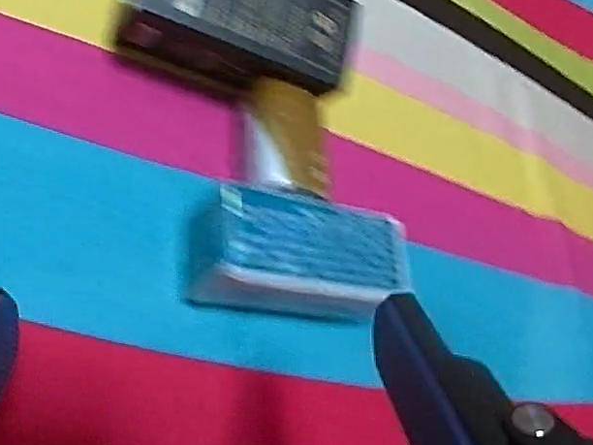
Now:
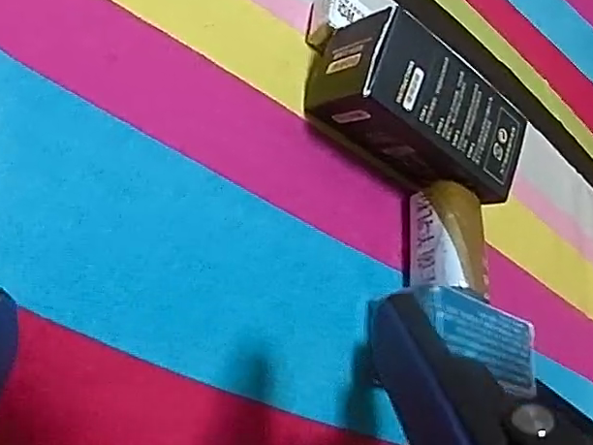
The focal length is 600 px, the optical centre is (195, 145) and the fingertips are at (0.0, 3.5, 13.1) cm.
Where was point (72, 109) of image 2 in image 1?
out of view
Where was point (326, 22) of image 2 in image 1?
out of view
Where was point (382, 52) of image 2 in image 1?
out of view
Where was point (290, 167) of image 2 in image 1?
[91, 97]
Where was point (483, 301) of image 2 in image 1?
[313, 198]
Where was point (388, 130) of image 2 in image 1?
[183, 40]
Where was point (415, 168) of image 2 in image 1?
[230, 73]
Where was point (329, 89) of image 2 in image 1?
[122, 15]
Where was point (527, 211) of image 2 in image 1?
[424, 107]
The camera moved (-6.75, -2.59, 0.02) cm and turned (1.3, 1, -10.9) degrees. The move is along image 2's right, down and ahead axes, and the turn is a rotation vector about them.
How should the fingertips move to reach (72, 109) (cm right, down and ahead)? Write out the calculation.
In image 1: out of view, so can't triangulate
Depth ≈ 16.3 cm
Right of the camera = (x − centre x) × depth / focal length = (72 − 195) × 16.3 / 600 = -3.3 cm
Down from the camera = (y − centre y) × depth / focal length = (109 − 145) × 16.3 / 600 = -1.0 cm
From the fingertips = (right, down, depth) − fingertips = (-3.3, -1.0, 16.3) − (0.0, 3.5, 13.1) = (-3.3, -4.5, 3.2) cm
Between the fingers? no
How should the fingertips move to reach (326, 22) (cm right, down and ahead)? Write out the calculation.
In image 1: out of view, so can't triangulate
Depth ≈ 23.2 cm
Right of the camera ≈ 5.2 cm
Down from the camera ≈ -4.9 cm
From the fingertips = (right, down, depth) − fingertips = (5.2, -4.9, 23.2) − (0.0, 3.5, 13.1) = (5.2, -8.4, 10.1) cm
Between the fingers? no
